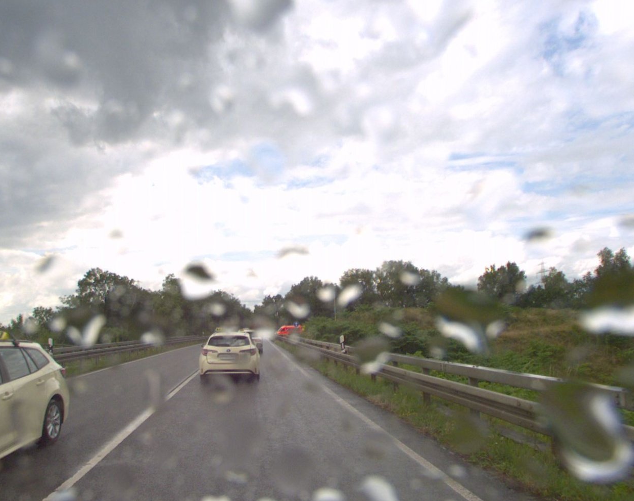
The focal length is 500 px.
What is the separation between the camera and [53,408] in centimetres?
593

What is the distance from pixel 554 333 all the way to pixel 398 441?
234ft

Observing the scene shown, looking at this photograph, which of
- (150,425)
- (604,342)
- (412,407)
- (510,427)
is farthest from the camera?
(604,342)

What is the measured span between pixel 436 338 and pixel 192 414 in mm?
39066

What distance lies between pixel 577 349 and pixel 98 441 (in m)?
70.4

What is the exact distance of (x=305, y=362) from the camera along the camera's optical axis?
21.9 meters

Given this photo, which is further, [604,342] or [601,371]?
[604,342]

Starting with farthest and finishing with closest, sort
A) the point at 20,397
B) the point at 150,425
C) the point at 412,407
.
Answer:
the point at 412,407, the point at 150,425, the point at 20,397

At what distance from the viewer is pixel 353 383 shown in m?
12.2

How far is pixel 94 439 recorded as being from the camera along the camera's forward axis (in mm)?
6103

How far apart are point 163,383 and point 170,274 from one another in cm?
6323

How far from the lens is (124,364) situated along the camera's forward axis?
67.3ft

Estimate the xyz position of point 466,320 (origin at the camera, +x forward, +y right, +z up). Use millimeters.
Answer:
(72795, 20241, -9878)

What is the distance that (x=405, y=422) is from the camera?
8.07m

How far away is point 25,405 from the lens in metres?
5.13

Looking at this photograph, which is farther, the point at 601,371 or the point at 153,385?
the point at 601,371

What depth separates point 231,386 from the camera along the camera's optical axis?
1282 cm

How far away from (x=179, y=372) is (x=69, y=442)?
1063cm

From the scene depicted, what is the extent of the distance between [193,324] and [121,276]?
1425 cm

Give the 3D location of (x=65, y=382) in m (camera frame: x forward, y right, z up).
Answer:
(6.48, -3.61, -1.84)

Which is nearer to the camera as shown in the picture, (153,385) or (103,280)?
(153,385)

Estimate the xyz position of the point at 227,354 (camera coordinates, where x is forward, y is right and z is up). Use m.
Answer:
(13.11, -2.48, -2.78)

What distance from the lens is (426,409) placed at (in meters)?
9.05
